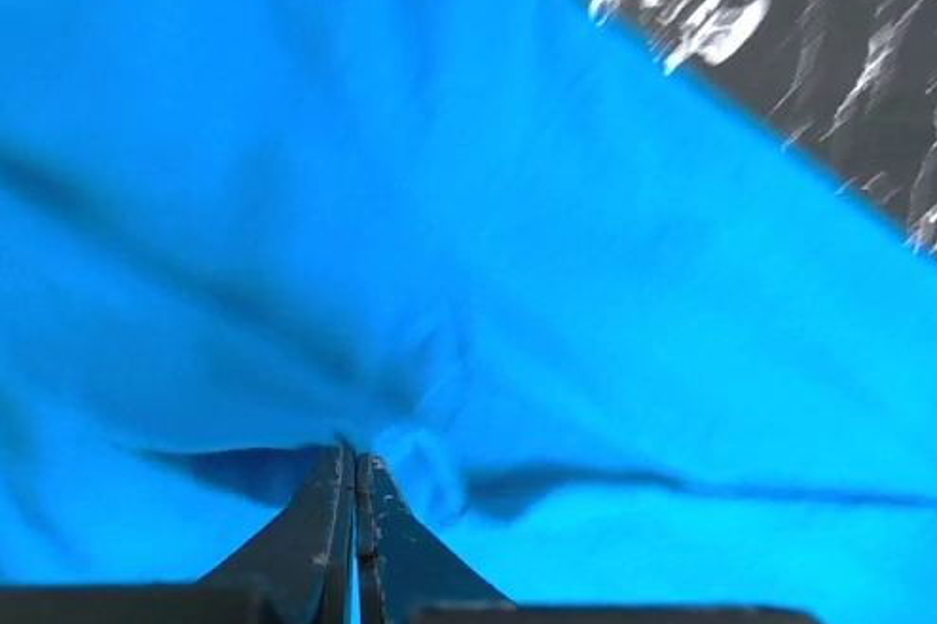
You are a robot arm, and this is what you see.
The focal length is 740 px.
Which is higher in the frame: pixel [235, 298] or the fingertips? pixel [235, 298]
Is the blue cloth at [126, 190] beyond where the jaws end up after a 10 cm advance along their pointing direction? no
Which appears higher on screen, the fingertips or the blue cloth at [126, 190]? the blue cloth at [126, 190]
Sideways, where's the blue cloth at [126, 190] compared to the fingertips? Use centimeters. 5.4 cm left
